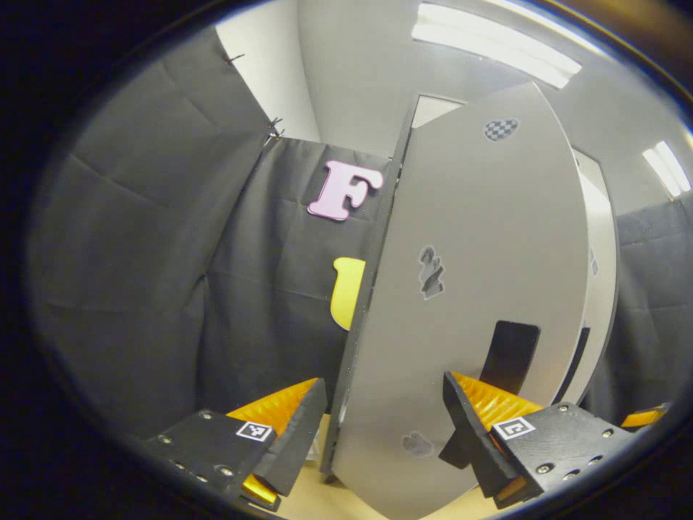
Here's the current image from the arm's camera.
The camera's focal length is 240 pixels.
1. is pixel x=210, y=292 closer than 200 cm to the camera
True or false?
true
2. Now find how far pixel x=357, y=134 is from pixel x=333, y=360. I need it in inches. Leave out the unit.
104
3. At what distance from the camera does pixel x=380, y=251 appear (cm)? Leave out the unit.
33
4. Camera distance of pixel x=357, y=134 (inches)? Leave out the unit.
94
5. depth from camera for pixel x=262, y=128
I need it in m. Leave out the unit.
0.99
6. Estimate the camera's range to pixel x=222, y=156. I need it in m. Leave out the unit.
0.81
